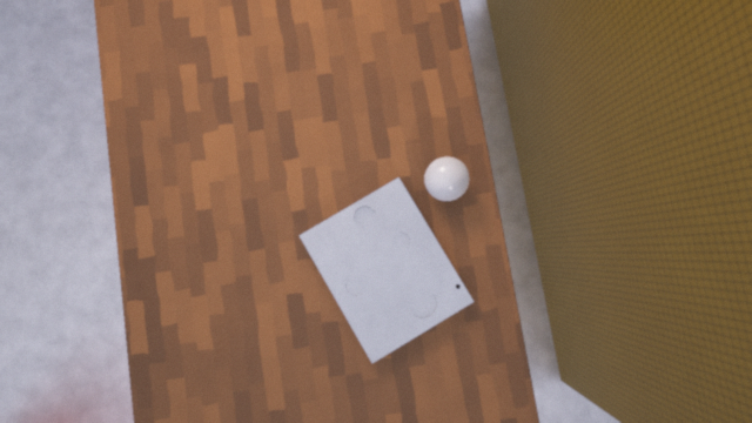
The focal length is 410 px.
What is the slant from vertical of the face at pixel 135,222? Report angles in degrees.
90
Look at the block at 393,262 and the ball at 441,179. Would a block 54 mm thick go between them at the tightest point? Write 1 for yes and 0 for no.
0
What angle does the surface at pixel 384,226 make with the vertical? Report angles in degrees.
90
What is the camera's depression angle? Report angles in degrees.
84
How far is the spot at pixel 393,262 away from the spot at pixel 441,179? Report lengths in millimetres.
144
